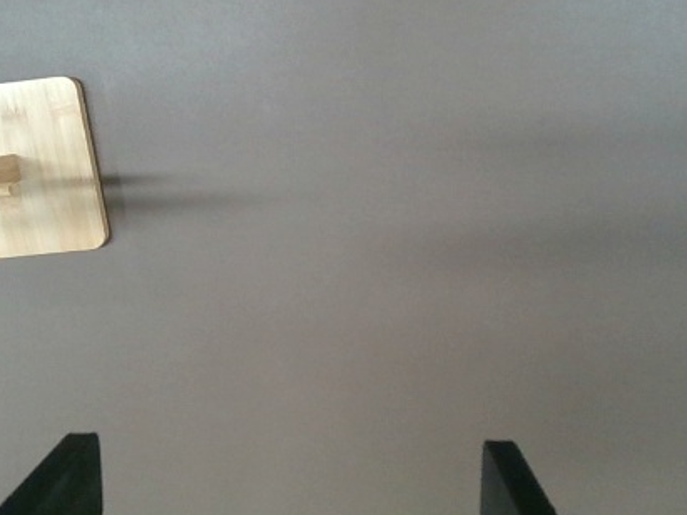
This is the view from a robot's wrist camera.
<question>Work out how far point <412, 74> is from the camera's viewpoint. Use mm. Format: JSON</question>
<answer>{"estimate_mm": 573}</answer>
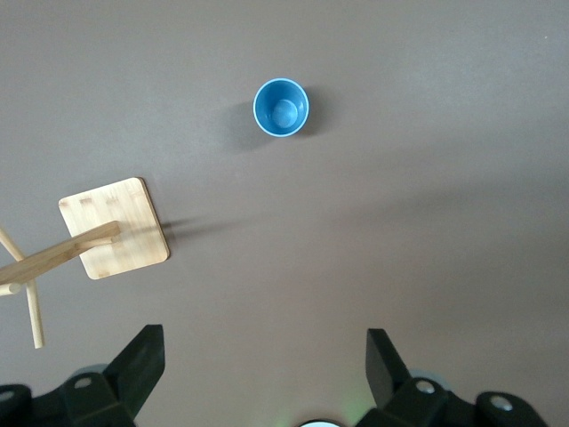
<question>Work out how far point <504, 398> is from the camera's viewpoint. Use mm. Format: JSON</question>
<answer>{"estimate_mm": 99}</answer>
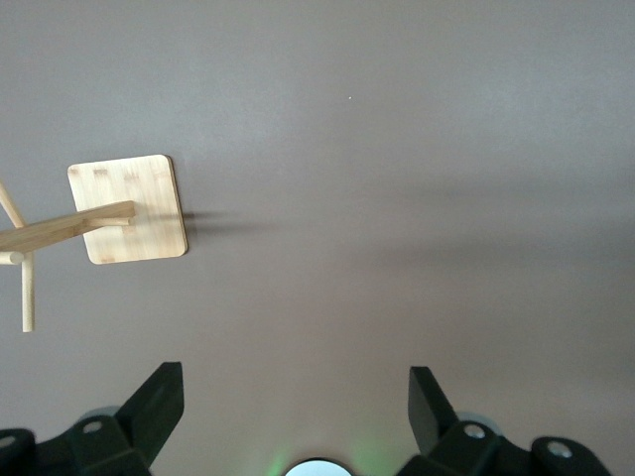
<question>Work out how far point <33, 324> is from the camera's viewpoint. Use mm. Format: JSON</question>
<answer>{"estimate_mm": 389}</answer>
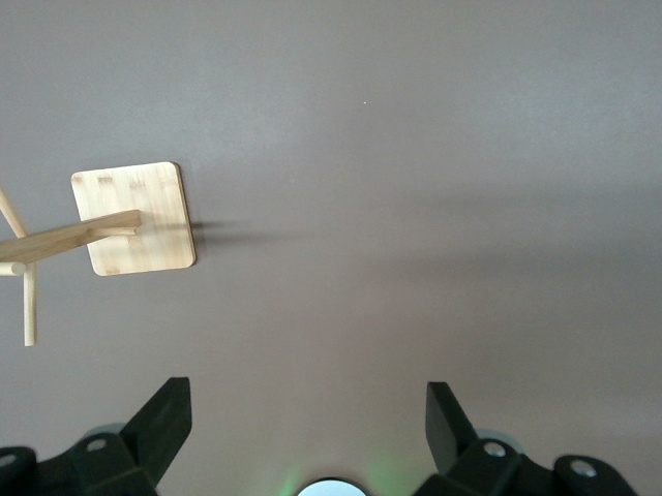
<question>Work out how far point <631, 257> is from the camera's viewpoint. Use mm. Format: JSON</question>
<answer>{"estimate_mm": 609}</answer>
